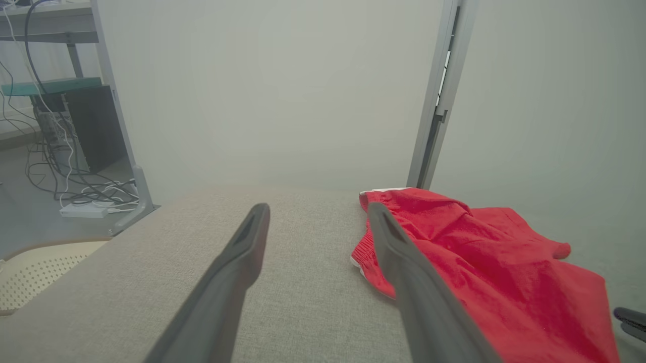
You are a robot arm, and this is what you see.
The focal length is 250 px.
Tell me how far into the scene point (222,238) sits, measured from the camera.
Answer:
Point (222,238) has a depth from the camera of 33.6 cm.
Roughly how far is point (87,157) from point (180,218) in the actual scene?
Answer:
Straight-line distance, point (87,157) to point (180,218): 157.0 cm.
How far away from the viewer does point (398,334) sit?
Answer:
Seen from the camera, point (398,334) lies at a depth of 21.6 cm.
Quick one: depth of point (87,157)?
Answer:
From the viewpoint of this photo, point (87,157) is 140.6 cm away.
Give an estimate of the distance between point (484,40) and point (222,238).
Answer:
The vector from point (484,40) to point (222,238) has a length of 72.8 cm.
quick check: point (180,218) or point (284,295) closer to cam?
Answer:
Of the two, point (180,218) and point (284,295), the one nearest the camera is point (284,295).
Point (362,72) is how far from the camera?
Answer:
Point (362,72) sits 64.9 cm from the camera.
